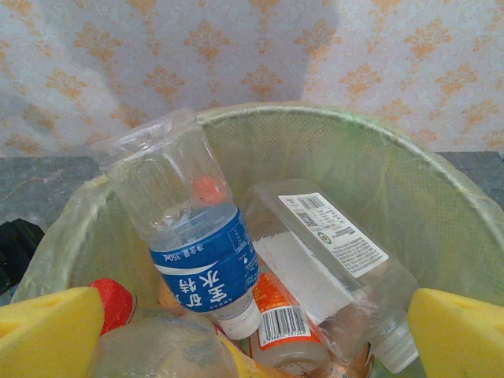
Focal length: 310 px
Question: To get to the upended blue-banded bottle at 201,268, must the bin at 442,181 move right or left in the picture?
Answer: Left.

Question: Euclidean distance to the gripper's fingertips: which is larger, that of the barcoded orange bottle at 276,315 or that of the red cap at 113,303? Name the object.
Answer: The barcoded orange bottle.

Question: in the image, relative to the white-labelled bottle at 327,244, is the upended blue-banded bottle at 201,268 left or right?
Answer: Left.

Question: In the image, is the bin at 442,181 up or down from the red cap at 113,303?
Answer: Up.

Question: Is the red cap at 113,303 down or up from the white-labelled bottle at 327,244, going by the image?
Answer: Down.

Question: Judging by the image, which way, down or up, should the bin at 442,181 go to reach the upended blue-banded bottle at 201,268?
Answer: Down.

